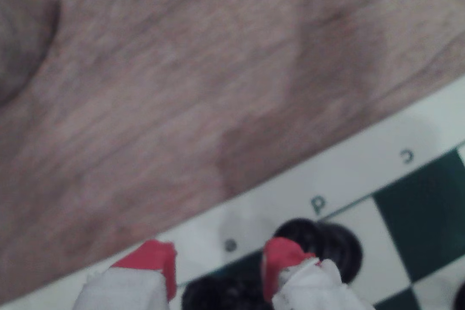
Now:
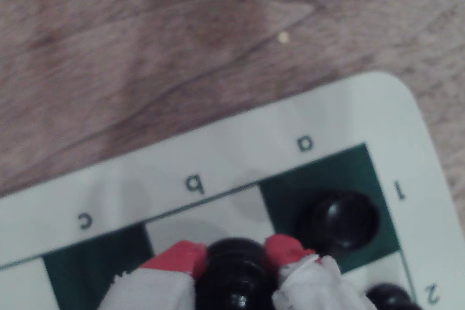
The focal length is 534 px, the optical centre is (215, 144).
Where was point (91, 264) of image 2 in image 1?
[417, 193]
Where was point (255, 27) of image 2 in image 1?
out of view
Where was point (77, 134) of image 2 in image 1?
[385, 86]
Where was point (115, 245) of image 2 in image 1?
[436, 172]
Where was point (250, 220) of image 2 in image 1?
out of view
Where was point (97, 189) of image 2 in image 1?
[412, 127]
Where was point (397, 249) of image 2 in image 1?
out of view
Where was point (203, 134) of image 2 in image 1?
out of view
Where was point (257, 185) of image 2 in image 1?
out of view
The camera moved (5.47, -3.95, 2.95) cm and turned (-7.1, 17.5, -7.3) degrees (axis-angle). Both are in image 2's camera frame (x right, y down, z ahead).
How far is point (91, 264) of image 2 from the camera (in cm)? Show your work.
In image 1: (417, 193)
Lens distortion: too large to triangulate
Estimated depth ≈ 16.6 cm
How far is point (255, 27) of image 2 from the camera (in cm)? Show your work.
In image 1: out of view, so can't triangulate
Estimated depth ≈ 17.8 cm
